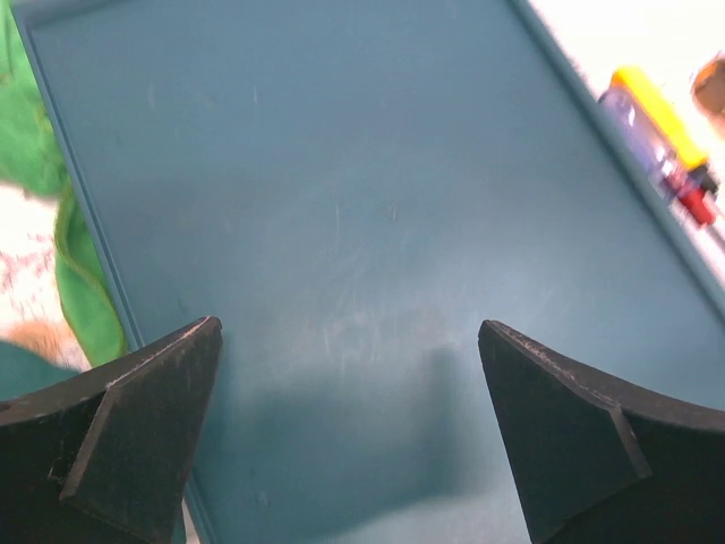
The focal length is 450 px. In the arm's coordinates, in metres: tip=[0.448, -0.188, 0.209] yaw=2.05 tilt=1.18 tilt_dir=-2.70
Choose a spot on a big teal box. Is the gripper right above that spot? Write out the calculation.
Big teal box: at (356, 180)
Spot straight below the gripper: (344, 341)
Gap right in the picture ~ 0.003 m
Gap up in the picture ~ 0.069 m
Picture right, in the arm's axes = (cos(yaw), sin(yaw)) = (cos(2.05), sin(2.05)) = (-0.461, 0.887)
Picture up, in the arm's axes = (-sin(yaw), cos(yaw)) = (-0.887, -0.461)
Move = gap right * picture right + gap up * picture up = 0.003 * (-0.461, 0.887) + 0.069 * (-0.887, -0.461) = (-0.063, -0.029) m
Target = tip + move = (0.448, -0.188) + (-0.063, -0.029) = (0.385, -0.217) m
Length of the move = sqrt((-0.063)**2 + (-0.029)**2) = 0.069 m
Lined up (within 0.02 m)? 0.069 >= 0.02, so no
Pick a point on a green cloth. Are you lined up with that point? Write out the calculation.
Green cloth: at (31, 158)
Spot straight below the gripper: (344, 341)
Gap right in the picture ~ -0.227 m
Gap up in the picture ~ 0.152 m
Picture right, in the arm's axes = (cos(yaw), sin(yaw)) = (cos(2.05), sin(2.05)) = (-0.461, 0.887)
Picture up, in the arm's axes = (-sin(yaw), cos(yaw)) = (-0.887, -0.461)
Move = gap right * picture right + gap up * picture up = -0.227 * (-0.461, 0.887) + 0.152 * (-0.887, -0.461) = (-0.030, -0.271) m
Target = tip + move = (0.448, -0.188) + (-0.030, -0.271) = (0.418, -0.459) m
Length of the move = sqrt((-0.030)**2 + (-0.271)**2) = 0.273 m
Lined up (within 0.02 m)? 0.273 >= 0.02, so no
